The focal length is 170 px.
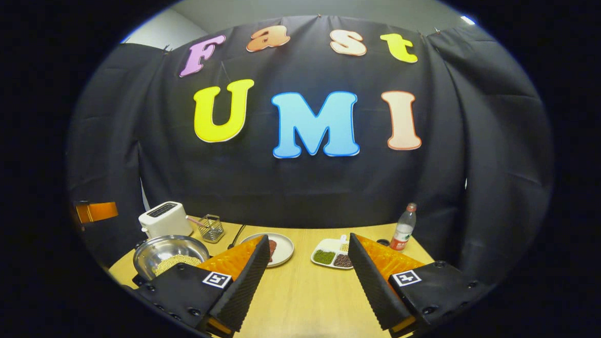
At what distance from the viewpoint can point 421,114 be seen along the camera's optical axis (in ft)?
1.895

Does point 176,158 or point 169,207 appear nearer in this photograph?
point 169,207

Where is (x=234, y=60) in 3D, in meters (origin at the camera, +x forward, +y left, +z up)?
(0.601, 0.336, 0.606)

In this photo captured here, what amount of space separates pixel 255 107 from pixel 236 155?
0.823 feet

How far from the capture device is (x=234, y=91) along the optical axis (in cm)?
63.0

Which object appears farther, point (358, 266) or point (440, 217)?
point (440, 217)

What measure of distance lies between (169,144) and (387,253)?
1017 millimetres

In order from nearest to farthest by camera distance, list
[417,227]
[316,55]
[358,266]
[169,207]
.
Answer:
[358,266] → [169,207] → [316,55] → [417,227]

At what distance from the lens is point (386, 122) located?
2.003ft

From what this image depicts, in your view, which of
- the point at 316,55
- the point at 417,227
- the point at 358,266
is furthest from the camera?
the point at 417,227

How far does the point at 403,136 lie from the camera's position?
0.610 metres

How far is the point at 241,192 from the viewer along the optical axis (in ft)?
2.349

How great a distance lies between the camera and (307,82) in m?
0.608

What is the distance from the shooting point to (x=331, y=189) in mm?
683

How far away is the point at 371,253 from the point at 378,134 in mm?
635

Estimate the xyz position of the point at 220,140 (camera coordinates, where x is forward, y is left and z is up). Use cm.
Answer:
(67.1, 36.3, 14.6)

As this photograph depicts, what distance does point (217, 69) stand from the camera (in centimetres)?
61.2

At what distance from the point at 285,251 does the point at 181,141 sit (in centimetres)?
77.7

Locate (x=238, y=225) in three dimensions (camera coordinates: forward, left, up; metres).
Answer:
(0.711, 0.302, -0.306)

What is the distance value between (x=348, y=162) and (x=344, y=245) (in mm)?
373

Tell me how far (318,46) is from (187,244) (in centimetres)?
105.4

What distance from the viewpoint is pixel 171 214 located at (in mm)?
484

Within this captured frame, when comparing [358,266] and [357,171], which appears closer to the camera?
[358,266]
